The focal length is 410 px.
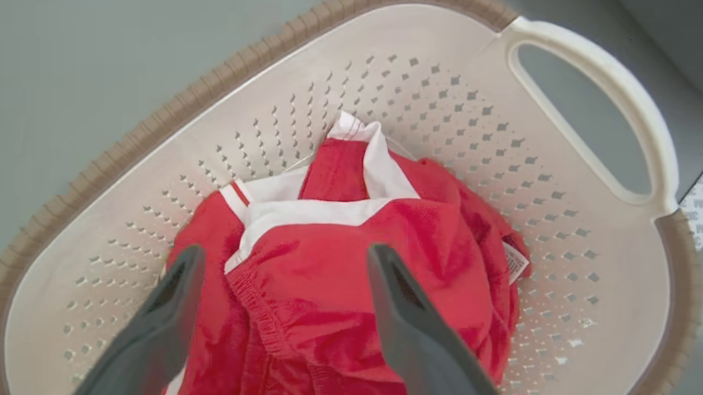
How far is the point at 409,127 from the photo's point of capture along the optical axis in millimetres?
259

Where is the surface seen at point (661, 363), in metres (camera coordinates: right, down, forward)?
(0.136, 0.073, 0.189)

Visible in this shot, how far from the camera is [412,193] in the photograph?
239 mm

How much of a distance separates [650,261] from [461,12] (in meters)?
0.141

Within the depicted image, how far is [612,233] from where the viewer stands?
213 mm

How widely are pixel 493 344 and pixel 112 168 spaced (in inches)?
8.39

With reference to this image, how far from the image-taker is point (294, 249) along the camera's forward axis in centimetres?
19.5

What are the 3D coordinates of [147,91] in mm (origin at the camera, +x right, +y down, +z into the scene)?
(-152, -80, 293)

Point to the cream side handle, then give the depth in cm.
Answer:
(599, 111), 38.0 cm

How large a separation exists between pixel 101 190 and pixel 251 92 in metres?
0.079

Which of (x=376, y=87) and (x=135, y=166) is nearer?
(x=135, y=166)

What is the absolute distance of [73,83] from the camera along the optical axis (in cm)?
28.3

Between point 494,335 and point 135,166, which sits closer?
point 135,166

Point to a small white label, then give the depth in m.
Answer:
(515,260), 0.261 m

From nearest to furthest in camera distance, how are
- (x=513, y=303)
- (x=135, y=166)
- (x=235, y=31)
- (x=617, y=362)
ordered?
(x=135, y=166)
(x=617, y=362)
(x=513, y=303)
(x=235, y=31)

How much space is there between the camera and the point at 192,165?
0.194m

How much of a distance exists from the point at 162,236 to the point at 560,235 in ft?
0.728

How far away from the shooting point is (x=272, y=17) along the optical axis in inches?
13.02

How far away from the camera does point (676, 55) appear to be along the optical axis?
329 mm
